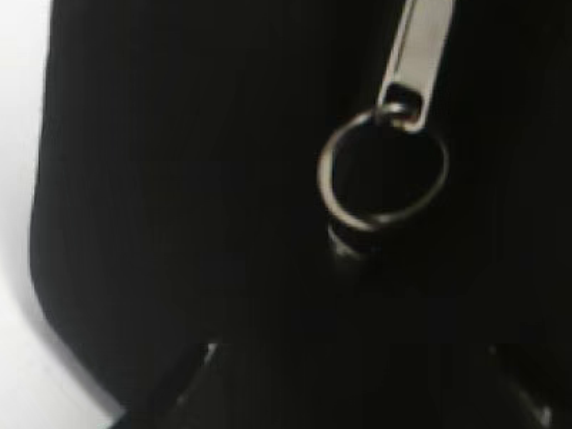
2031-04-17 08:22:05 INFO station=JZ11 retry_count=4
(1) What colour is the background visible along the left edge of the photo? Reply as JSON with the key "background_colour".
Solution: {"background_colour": "white"}
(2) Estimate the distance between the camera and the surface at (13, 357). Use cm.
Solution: 15.7 centimetres
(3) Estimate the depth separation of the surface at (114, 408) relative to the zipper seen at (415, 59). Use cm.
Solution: 3.9 centimetres
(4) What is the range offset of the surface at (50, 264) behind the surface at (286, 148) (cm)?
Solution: 2.8 centimetres
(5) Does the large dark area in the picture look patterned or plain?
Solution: It looks plain, with no clear pattern on it.
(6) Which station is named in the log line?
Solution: Station JZ11
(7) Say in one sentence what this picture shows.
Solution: A blurry close-up shows a silvery metal tab with a round ring hanging from it, against a large black object on a pale background.
